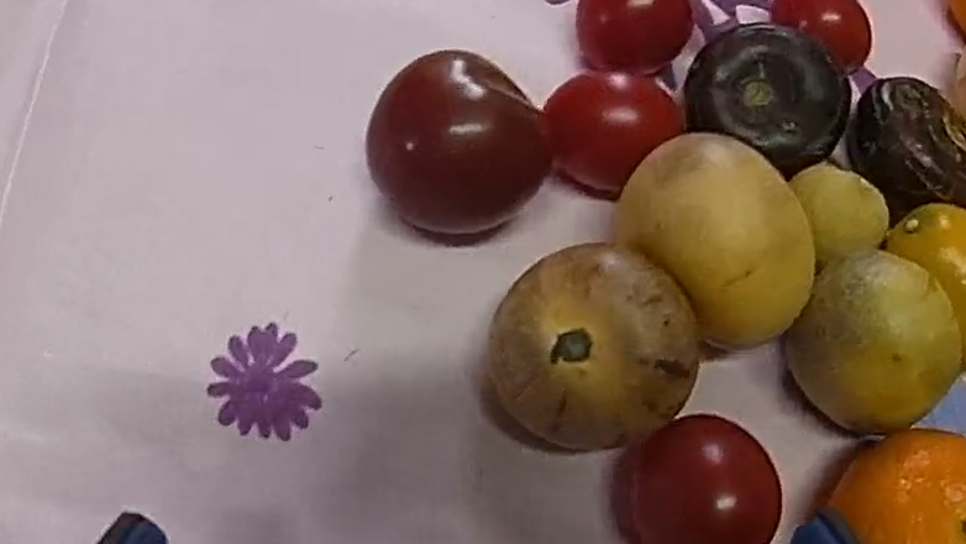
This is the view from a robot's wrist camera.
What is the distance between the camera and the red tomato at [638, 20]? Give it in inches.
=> It's roughly 7.0 inches from the lens.
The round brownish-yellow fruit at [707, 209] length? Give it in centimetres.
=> I'd guess 4.3 centimetres.
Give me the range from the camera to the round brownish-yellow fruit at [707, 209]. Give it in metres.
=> Roughly 0.137 metres from the viewpoint.
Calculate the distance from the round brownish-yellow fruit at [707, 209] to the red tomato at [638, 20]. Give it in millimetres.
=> ~68 millimetres
